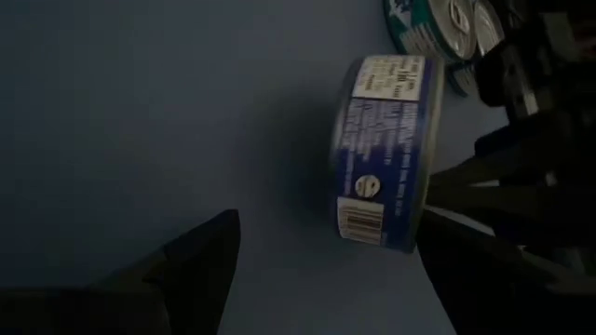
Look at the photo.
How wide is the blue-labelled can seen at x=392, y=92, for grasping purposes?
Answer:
My estimate is 3.3 centimetres.
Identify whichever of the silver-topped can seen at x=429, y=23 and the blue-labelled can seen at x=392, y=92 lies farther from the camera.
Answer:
The silver-topped can, it's more distant.
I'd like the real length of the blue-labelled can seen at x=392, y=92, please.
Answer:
Estimated 7.4 centimetres.
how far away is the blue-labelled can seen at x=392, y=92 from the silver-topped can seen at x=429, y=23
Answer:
Around 14.8 centimetres.
